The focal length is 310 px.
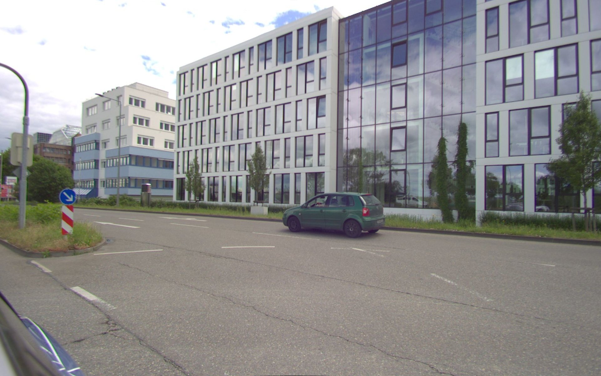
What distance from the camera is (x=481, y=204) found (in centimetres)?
2117

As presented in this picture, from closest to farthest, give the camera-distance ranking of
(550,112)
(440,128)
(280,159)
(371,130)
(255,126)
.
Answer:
(550,112), (440,128), (371,130), (280,159), (255,126)

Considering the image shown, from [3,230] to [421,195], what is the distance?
24679 millimetres

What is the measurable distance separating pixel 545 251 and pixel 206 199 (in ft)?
117

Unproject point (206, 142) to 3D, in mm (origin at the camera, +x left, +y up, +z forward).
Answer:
(11234, 5477, 39137)

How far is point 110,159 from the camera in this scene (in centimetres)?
5643

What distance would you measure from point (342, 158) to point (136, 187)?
39.0 metres

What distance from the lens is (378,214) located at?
9.50 m

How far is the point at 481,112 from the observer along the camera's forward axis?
21397mm

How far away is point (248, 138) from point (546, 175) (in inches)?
1072

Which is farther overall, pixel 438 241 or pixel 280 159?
pixel 280 159

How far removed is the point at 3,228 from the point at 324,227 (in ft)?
36.6

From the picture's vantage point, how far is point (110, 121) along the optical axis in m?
59.0

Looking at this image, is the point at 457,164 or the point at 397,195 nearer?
the point at 457,164

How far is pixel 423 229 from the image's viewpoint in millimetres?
11054

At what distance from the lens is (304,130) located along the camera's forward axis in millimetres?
30186

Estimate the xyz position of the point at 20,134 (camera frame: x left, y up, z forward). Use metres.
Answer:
(10.02, 1.86, 11.38)

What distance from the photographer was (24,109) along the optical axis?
36.4ft

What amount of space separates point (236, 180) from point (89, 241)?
27551mm

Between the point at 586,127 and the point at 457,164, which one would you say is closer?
the point at 586,127

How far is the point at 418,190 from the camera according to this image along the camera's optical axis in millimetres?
25074

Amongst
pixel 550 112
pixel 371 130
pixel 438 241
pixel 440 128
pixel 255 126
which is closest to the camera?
pixel 438 241

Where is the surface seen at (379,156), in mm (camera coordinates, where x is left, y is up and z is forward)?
(-8422, 2972, 31386)
